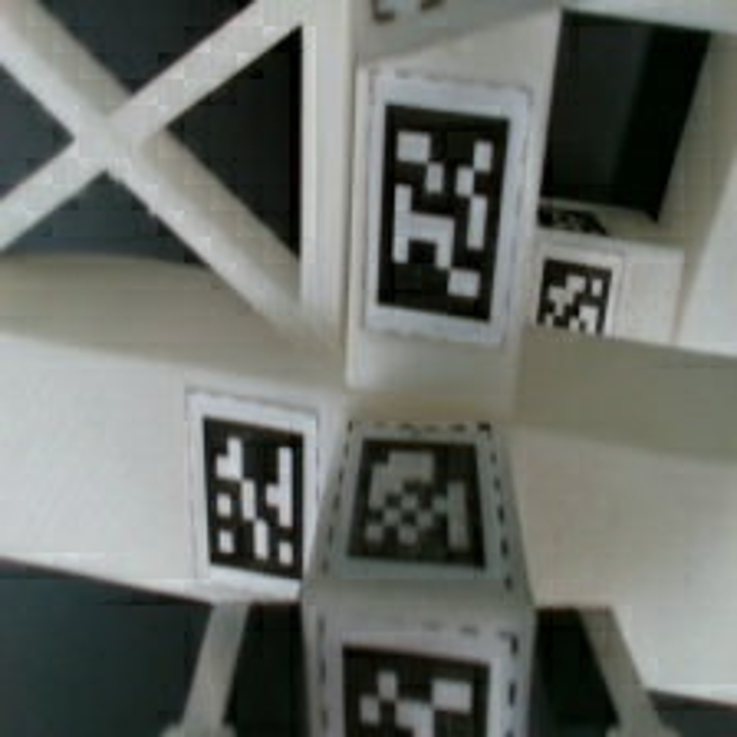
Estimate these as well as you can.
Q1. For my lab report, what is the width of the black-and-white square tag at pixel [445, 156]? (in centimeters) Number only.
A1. 2.4

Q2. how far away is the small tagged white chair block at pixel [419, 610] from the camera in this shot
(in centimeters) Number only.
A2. 6.3

